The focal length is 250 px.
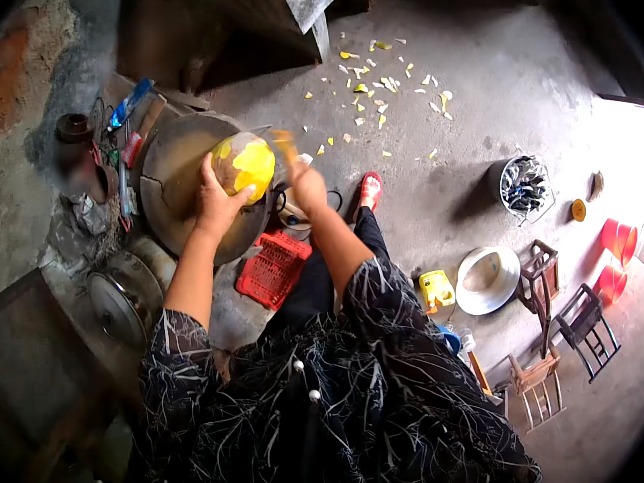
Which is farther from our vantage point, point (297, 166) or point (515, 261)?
point (515, 261)

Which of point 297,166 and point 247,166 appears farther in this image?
point 297,166

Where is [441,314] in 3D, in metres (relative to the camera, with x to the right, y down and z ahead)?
(0.724, 0.432, 1.319)

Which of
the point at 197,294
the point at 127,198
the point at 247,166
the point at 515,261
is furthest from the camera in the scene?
the point at 515,261

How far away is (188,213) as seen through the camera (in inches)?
19.86

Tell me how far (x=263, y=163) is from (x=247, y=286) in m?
1.002

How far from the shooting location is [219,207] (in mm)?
357

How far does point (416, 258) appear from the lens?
1.223 metres

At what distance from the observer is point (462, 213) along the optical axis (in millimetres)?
1108

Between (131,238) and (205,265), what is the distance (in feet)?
1.523

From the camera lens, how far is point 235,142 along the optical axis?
14.71 inches

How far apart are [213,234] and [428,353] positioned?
0.327 m

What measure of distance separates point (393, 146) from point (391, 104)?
19.8 cm

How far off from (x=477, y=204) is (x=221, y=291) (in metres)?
1.392

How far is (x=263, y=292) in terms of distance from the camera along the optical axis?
1365 millimetres

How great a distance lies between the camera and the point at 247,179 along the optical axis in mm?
383

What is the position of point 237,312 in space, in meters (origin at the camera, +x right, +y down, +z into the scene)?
(-0.418, 0.352, 1.143)

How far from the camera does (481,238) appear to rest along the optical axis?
3.732 feet

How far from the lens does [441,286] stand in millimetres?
1093

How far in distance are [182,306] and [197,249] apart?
88 millimetres

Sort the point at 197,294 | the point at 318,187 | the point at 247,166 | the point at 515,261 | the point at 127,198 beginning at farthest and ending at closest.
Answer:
the point at 515,261
the point at 127,198
the point at 318,187
the point at 247,166
the point at 197,294

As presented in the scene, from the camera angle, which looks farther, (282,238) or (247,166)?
(282,238)

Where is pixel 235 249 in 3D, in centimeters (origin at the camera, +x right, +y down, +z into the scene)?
(-18.8, 1.8, 51.8)
